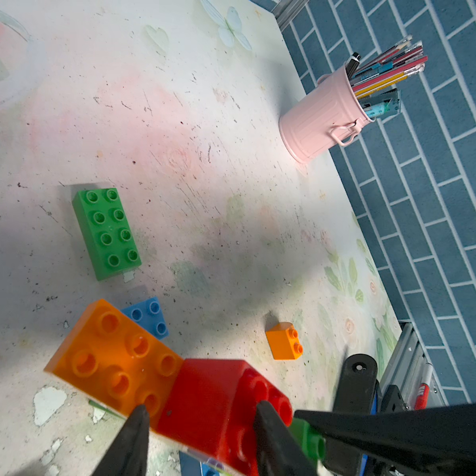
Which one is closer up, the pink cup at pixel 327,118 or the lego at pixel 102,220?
The lego.

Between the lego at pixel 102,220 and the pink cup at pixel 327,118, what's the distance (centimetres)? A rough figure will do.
38 cm.

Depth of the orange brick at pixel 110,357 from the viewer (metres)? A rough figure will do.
0.10 m.

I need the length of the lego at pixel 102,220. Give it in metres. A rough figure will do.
0.06 m.

